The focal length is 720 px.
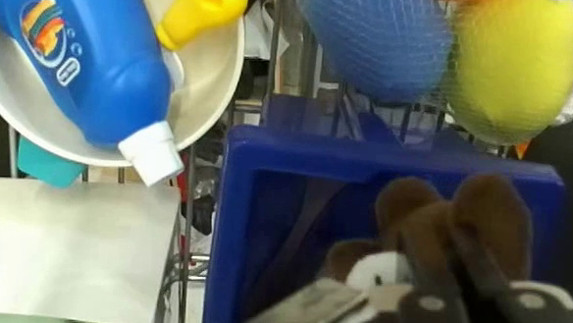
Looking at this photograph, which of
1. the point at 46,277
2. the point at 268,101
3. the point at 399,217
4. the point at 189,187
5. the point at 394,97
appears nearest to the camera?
the point at 399,217

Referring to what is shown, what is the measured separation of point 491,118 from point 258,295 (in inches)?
5.84

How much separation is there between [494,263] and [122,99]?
0.696ft

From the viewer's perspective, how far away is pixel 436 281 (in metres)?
0.137

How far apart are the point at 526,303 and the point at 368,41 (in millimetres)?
220

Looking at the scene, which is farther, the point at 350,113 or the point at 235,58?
the point at 350,113

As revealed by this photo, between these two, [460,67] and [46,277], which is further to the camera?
[460,67]

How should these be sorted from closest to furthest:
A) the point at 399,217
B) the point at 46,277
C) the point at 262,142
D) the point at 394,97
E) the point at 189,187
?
the point at 399,217
the point at 262,142
the point at 46,277
the point at 394,97
the point at 189,187

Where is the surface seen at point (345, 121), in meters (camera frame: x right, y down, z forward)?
(0.029, -0.019, 0.346)

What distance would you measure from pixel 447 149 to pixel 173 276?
0.154 meters

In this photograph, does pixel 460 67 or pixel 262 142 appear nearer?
pixel 262 142

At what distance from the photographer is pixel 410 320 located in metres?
0.123

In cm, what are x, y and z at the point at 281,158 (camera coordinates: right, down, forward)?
(-0.2, -0.1, 27.0)

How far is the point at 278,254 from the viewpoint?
29.3 cm

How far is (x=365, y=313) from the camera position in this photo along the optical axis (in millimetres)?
122

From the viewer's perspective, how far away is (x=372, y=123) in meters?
0.346

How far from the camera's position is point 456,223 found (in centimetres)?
17.0

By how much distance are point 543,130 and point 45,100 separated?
258mm

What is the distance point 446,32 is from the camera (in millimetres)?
341

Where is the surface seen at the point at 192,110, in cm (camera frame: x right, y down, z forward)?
(-4.5, -2.4, 34.8)

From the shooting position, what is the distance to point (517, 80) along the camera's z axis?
34.3 cm

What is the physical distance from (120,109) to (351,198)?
0.111 m

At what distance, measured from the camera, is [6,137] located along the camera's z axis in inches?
16.46
